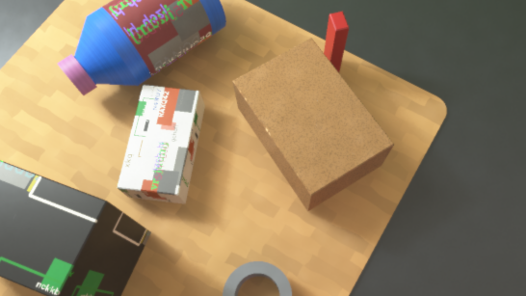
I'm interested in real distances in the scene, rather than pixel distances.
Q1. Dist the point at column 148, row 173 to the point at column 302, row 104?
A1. 0.126 m

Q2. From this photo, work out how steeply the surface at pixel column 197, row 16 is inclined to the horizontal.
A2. 62 deg

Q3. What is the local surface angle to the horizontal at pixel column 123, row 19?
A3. 12 deg

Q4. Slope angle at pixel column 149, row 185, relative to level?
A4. 2 deg

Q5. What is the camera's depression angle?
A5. 67 deg

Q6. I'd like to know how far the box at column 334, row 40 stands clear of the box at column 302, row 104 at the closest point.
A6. 0.011 m

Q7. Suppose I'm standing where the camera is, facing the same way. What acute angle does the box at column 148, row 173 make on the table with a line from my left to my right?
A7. 82 deg

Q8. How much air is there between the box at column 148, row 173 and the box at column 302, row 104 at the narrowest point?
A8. 0.029 m

